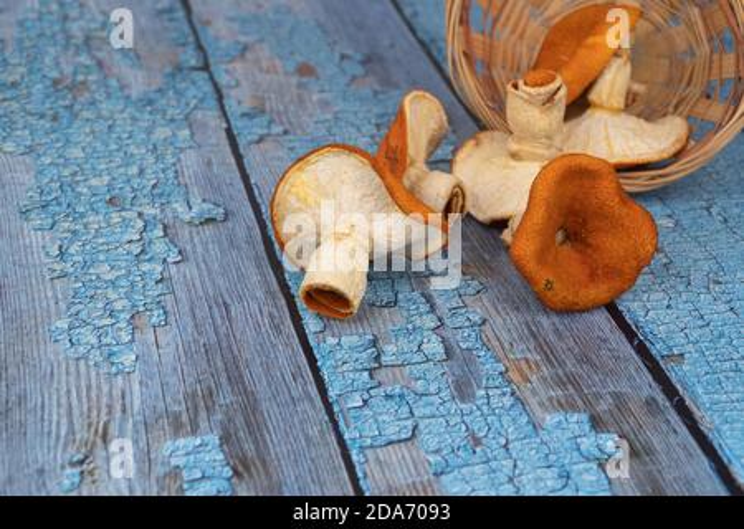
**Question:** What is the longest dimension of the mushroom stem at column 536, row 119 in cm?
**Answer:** 3.7 centimeters

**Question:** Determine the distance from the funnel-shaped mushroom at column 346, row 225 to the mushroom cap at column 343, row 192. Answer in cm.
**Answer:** 1.3 centimeters

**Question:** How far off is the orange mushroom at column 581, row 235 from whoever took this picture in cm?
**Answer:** 66.8 centimeters

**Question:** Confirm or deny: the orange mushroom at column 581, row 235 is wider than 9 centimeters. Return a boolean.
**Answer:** false

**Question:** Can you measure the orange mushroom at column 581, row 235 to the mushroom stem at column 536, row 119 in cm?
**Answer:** 5.4 centimeters

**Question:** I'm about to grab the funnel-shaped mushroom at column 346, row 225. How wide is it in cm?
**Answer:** 6.9 centimeters

